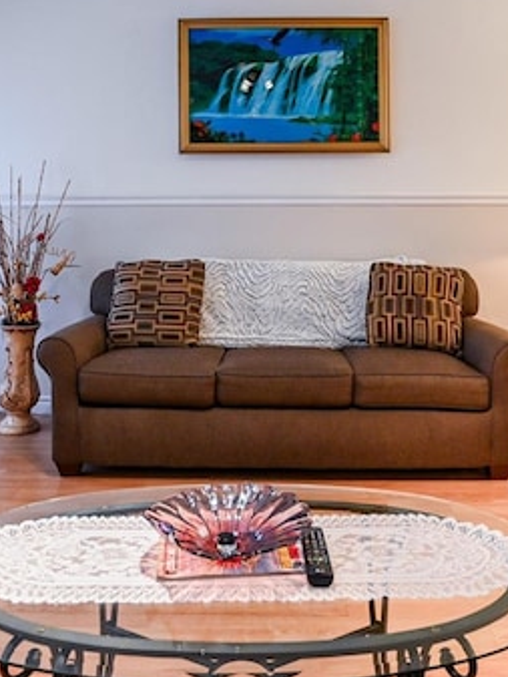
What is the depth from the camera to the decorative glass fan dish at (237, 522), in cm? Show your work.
Opposite edges: (144, 517), (310, 511)
Physical size parallel to the image plane ~ 32.7 cm
Size in the image = sqrt((310 - 144)**2 + (517 - 511)**2) = 166 px
Focal length ~ 840 px
Depth = focal length * physical size / size in the image = 840 * 32.7 / 166 = 165.5 cm
